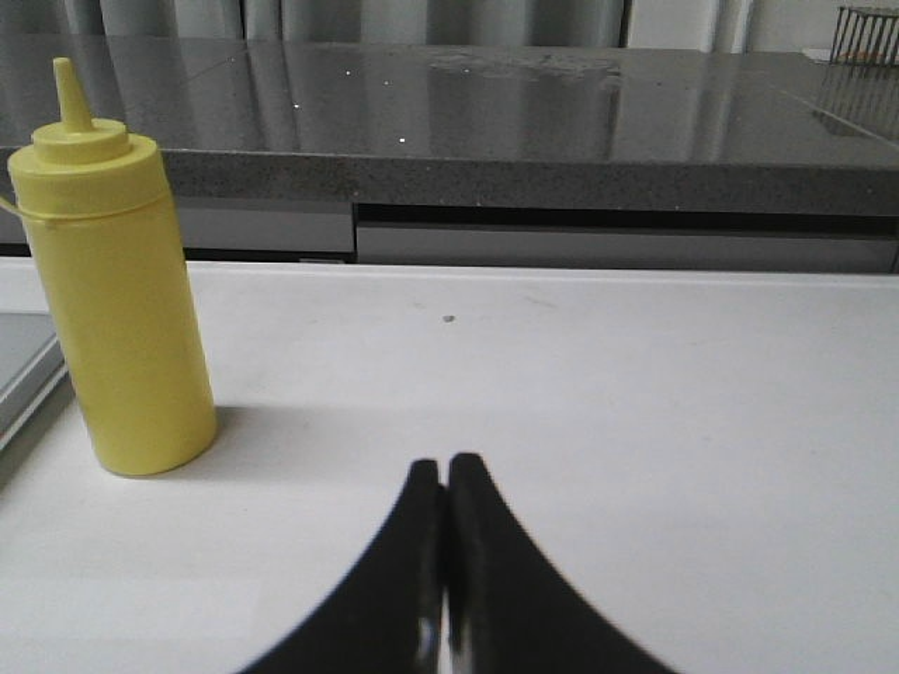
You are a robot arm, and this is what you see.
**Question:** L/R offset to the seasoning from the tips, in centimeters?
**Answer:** 14.9 left

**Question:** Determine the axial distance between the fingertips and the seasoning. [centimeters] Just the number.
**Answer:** 19.2

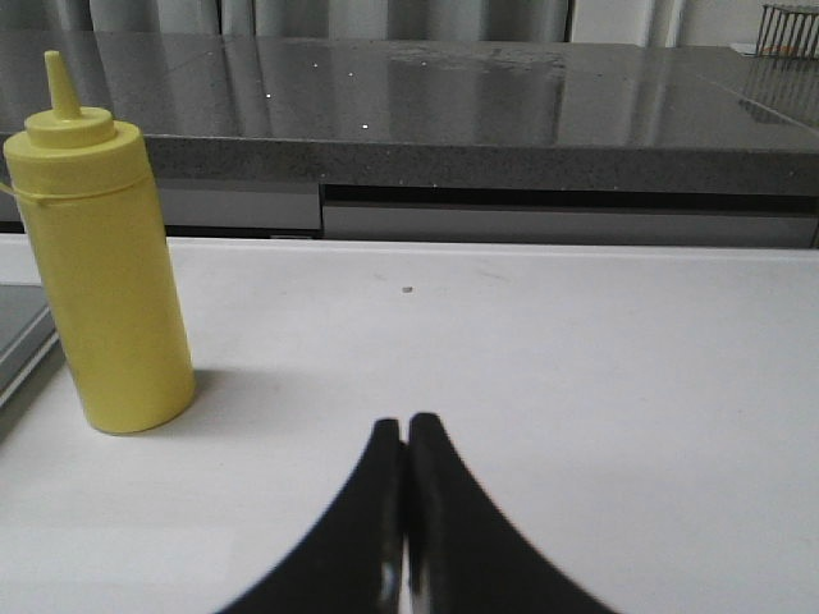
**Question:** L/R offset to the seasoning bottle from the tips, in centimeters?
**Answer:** 14.9 left

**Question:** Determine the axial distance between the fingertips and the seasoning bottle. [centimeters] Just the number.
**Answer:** 19.2

